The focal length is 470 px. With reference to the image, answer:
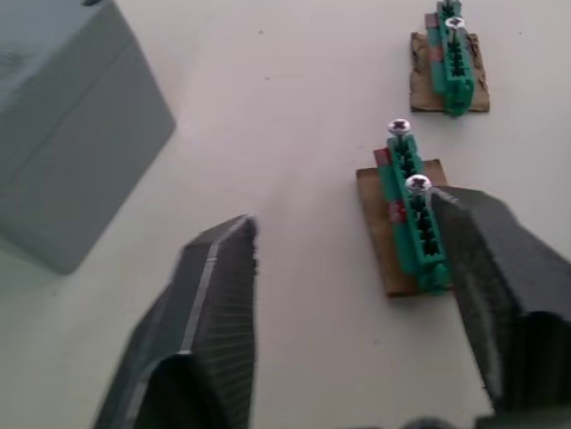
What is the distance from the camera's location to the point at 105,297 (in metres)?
0.13

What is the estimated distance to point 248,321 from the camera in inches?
3.27

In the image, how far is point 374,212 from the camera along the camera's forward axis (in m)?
0.14

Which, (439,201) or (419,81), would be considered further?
(419,81)

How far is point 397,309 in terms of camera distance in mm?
122

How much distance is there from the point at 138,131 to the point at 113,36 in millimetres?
32

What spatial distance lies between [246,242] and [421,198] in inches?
2.10

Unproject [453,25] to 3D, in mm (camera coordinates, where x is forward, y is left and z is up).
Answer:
(151, -57, 64)

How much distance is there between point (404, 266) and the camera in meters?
0.12

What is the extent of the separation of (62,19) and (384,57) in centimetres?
10.7

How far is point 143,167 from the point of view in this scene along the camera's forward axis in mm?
160

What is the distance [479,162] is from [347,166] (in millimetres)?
42

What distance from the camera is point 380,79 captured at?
0.541 ft

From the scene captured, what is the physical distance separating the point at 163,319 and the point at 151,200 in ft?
0.29

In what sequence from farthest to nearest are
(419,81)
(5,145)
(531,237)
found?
(419,81), (5,145), (531,237)

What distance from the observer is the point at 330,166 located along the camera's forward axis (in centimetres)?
14.8

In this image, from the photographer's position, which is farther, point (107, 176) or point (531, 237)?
point (107, 176)

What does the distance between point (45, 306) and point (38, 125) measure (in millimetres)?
50

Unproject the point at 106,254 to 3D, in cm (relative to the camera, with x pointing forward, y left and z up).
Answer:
(14.0, 5.2, -1.2)

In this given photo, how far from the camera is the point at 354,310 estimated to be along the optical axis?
122 mm

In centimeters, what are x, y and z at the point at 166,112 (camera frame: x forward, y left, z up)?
(16.2, 4.1, 3.5)

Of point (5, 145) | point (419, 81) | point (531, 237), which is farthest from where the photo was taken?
point (419, 81)

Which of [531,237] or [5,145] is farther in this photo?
[5,145]
